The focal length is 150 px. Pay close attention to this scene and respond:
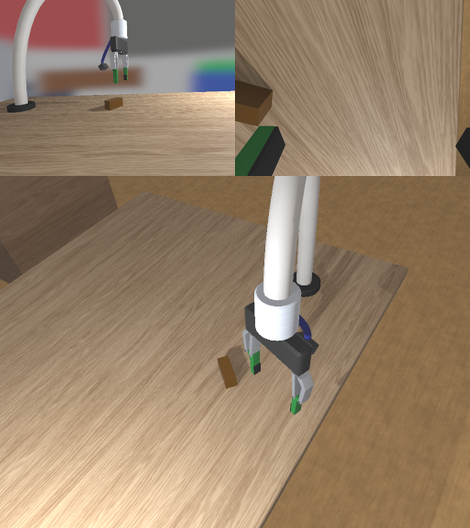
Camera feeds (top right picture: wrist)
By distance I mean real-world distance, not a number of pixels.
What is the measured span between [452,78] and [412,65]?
47 millimetres

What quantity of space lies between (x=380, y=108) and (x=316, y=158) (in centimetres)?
14.6

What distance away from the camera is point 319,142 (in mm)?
222

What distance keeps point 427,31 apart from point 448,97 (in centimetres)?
8.4

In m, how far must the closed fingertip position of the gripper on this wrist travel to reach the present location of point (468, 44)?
1.29

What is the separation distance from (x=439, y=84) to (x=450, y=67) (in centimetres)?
2.1

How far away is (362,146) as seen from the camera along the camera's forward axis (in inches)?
8.86

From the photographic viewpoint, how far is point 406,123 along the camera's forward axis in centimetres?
19.5

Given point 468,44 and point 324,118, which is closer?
point 324,118

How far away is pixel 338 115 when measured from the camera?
18.9 centimetres

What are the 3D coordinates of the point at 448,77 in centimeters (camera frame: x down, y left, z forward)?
(-1.1, -10.0, 15.6)

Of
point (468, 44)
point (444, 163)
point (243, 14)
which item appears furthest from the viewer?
point (468, 44)

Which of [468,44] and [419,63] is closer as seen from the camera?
[419,63]

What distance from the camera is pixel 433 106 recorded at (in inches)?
7.00

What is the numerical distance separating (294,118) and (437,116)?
0.602 feet

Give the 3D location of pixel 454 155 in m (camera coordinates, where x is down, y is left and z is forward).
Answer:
(0.105, -0.160, 0.234)

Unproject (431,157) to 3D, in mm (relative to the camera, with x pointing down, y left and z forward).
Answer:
(111, -126, 238)

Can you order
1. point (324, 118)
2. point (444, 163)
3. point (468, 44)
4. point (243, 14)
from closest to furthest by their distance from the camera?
point (243, 14) → point (324, 118) → point (444, 163) → point (468, 44)

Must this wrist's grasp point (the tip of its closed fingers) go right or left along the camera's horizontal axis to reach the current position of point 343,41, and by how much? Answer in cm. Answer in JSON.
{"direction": "left", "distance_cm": 2.0}

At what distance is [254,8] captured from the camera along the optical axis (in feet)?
0.40

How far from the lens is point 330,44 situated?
138 mm

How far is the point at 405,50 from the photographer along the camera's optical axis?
0.14 m

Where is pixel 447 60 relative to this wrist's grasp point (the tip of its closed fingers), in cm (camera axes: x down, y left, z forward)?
(-5.6, -8.1, 5.5)

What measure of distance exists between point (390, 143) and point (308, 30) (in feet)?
0.61

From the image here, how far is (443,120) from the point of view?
19.1cm

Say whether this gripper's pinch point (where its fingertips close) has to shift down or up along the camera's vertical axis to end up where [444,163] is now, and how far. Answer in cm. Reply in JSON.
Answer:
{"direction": "down", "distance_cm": 9.5}
